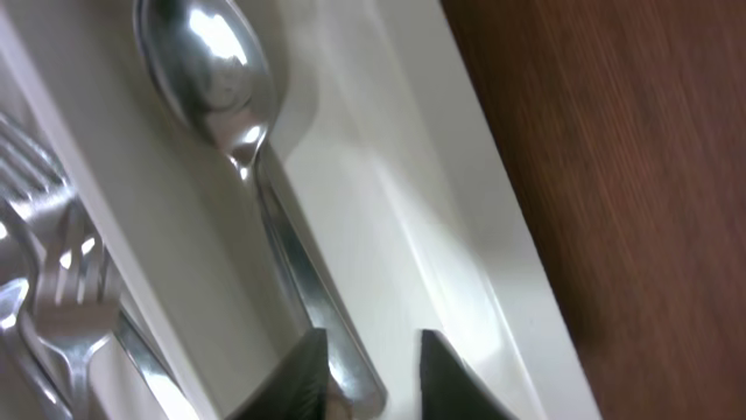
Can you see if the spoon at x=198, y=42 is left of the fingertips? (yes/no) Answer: yes
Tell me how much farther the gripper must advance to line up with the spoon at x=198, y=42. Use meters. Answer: 0.082
